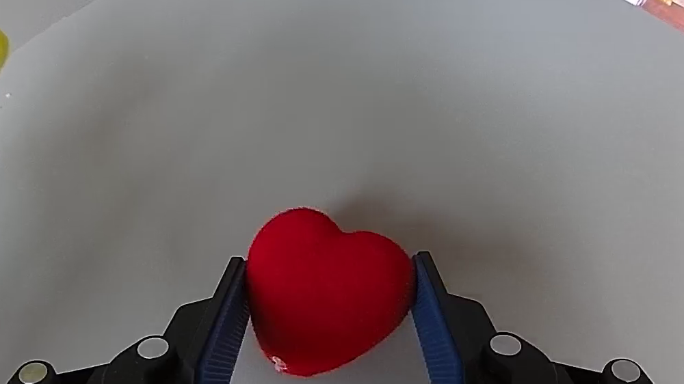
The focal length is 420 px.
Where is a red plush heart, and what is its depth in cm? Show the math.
Pixel: (331, 293)
Endpoints: (246, 271), (395, 327)
Size in pixels = sqrt((395 - 246)^2 + (327 - 271)^2) = 159 px
Actual size: about 4.1 cm
Depth = focal length * actual size / size in pixels = 420 * 4.1 / 159 = 10.8 cm
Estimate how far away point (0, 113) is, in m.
0.22
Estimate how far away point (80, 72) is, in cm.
23.1
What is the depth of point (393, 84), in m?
0.20
